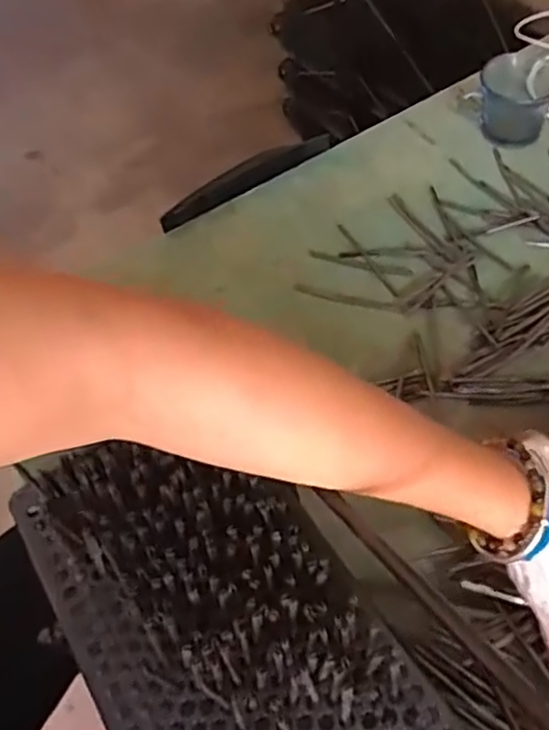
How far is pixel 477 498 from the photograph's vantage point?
0.319m

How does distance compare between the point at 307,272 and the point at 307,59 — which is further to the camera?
the point at 307,59

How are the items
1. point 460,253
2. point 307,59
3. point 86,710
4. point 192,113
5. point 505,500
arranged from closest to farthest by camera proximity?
point 505,500 < point 460,253 < point 86,710 < point 307,59 < point 192,113

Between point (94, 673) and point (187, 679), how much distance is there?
5.0cm

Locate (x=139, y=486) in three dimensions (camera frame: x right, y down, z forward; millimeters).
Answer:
(-73, 65, 382)

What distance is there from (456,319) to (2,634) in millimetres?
436

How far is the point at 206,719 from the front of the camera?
1.146 feet

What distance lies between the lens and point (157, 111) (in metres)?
1.684

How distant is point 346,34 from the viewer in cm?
116.0

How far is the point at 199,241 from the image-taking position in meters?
0.631

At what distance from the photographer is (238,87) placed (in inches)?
66.61

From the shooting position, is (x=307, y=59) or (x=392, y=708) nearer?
(x=392, y=708)

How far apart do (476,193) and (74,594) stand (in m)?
0.489

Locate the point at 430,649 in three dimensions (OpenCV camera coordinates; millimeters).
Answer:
(98, 173, 412)

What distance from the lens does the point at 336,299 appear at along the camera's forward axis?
57.2 cm

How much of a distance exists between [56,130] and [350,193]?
1255 millimetres

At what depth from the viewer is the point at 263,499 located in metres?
0.366

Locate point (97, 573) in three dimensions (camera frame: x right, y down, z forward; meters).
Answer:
(-0.098, 0.115, 0.394)

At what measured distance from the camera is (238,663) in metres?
0.360

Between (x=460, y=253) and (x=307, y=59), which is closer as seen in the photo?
(x=460, y=253)

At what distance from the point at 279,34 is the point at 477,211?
0.980 meters

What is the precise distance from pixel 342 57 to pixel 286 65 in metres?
0.240

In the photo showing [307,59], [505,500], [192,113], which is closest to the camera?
[505,500]
